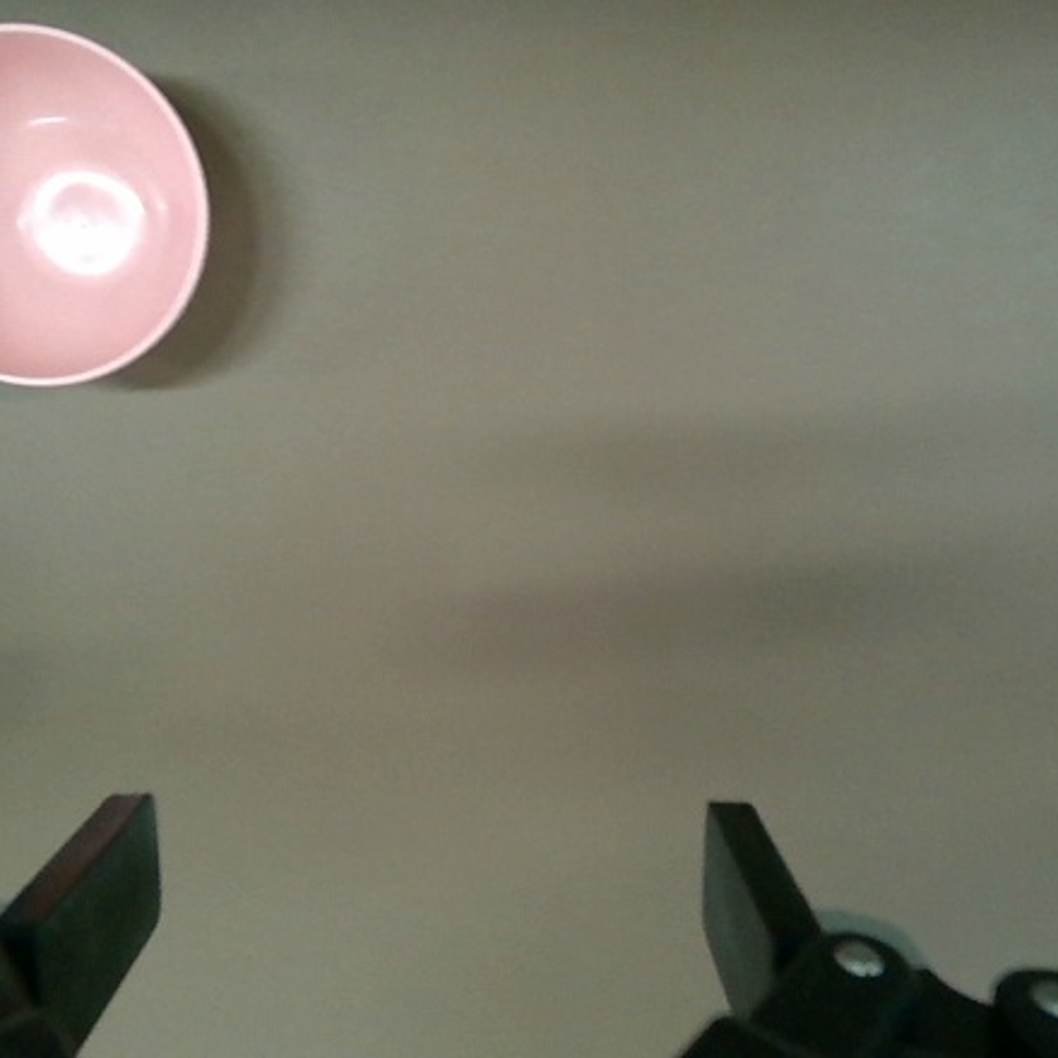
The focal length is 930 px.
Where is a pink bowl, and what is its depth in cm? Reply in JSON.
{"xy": [27, 191], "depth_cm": 39.2}
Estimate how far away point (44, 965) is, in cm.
11.3
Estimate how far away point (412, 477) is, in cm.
43.3
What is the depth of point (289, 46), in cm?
40.3
